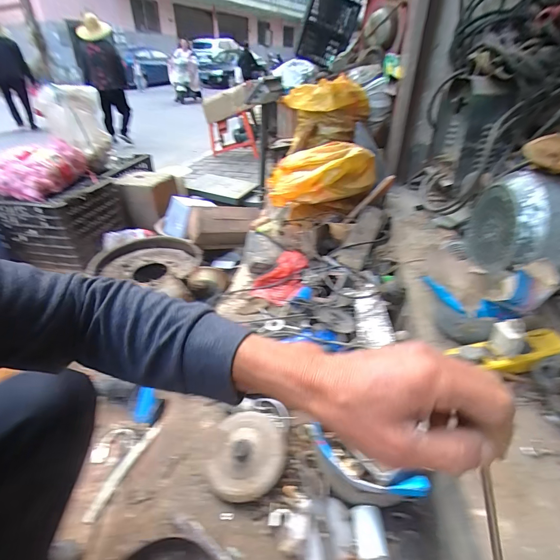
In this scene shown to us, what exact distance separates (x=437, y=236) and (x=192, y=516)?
3.116 ft

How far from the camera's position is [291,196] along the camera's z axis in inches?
42.96

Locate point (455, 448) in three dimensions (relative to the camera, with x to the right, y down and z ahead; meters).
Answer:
(0.106, 0.101, 0.197)

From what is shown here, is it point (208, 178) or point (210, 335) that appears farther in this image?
point (208, 178)

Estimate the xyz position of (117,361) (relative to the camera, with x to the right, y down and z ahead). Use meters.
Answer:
(-0.149, 0.074, 0.299)

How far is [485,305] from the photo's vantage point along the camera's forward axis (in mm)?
577

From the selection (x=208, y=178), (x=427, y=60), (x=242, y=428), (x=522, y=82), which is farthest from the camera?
(x=208, y=178)

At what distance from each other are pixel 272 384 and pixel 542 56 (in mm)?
1236

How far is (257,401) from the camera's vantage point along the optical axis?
663mm

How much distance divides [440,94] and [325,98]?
0.428 m

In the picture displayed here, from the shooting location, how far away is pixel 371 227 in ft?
3.479

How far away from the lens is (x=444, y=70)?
3.986 ft

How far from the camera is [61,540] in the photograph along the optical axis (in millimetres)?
616

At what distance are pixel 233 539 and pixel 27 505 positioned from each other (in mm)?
289

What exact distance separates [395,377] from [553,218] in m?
0.610

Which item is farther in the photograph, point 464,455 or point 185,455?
point 185,455

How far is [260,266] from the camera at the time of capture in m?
1.070

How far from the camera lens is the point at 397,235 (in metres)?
1.056

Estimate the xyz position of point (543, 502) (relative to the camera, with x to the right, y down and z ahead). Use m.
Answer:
(0.314, 0.264, 0.389)

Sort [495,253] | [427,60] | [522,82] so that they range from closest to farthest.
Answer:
[495,253] < [522,82] < [427,60]

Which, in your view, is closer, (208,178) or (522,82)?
(522,82)

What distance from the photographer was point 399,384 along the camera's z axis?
0.208m

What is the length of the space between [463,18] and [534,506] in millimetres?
1358
